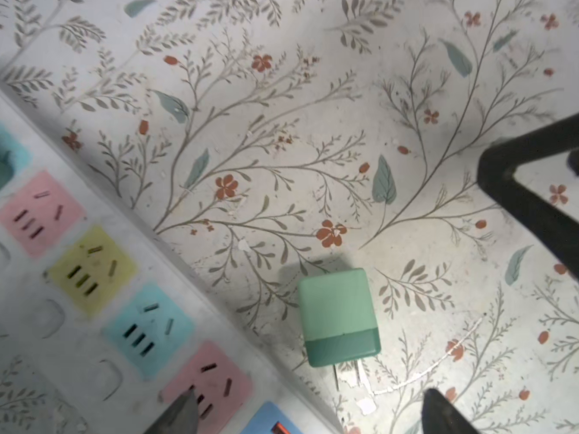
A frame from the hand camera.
Question: If a vertical crop line were drawn between the green plug and the power strip, which side, left or right, should you keep to retain the power strip?
[A] right
[B] left
Answer: B

Question: Would it be a mistake to describe the green plug as being to the left of the power strip in this photo?
[A] yes
[B] no
Answer: A

